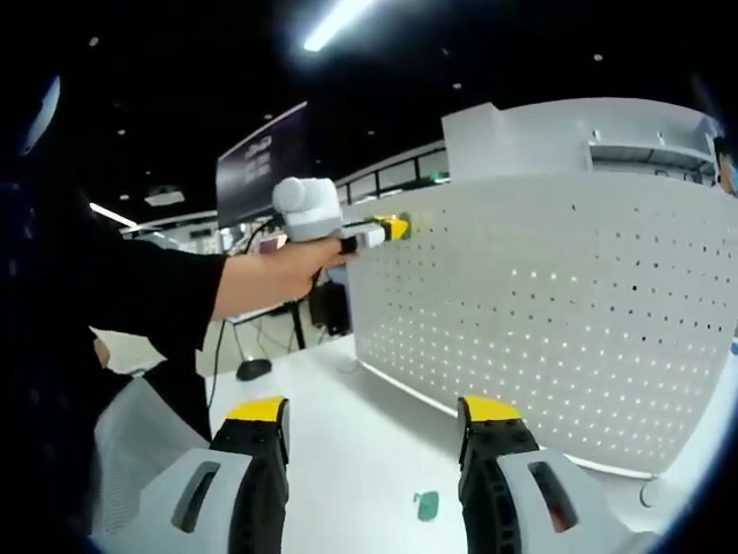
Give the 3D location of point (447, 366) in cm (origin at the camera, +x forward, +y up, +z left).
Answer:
(36.5, -13.1, -12.0)

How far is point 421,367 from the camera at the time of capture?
413mm

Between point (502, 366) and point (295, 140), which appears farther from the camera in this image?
point (295, 140)

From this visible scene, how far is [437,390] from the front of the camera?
39.0 centimetres

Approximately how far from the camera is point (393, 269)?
0.427 m

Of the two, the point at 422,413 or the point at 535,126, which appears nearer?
the point at 422,413

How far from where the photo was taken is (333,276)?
2897 mm

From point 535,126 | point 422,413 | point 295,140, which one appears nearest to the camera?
point 422,413

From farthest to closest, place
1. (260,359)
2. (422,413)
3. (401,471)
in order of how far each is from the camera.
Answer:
1. (260,359)
2. (422,413)
3. (401,471)

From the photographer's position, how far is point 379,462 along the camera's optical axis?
284mm

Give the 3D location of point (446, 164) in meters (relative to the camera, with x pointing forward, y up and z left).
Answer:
(3.481, 1.950, -1.192)

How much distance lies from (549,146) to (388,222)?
267.4cm

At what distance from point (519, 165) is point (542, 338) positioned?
2.701 meters

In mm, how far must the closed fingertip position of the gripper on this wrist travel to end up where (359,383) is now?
404

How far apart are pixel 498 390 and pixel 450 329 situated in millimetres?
120

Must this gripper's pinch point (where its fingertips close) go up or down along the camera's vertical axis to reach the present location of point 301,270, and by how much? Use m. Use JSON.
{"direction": "up", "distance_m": 0.072}

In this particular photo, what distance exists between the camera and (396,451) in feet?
0.990

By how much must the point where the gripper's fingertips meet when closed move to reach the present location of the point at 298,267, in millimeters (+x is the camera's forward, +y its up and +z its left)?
(142, 76, 97)

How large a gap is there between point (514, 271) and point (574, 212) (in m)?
0.104

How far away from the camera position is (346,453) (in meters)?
0.305

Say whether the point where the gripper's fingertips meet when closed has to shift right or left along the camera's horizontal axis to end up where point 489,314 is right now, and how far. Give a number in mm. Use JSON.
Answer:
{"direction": "right", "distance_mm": 141}

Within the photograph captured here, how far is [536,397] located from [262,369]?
573 mm

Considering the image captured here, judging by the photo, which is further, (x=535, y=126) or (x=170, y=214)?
(x=170, y=214)

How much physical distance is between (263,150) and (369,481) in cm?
94.4

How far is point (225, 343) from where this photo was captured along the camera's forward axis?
2612 millimetres

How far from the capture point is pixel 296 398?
1.466 ft

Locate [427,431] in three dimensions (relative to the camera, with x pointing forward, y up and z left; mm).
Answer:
(338, -236, -88)
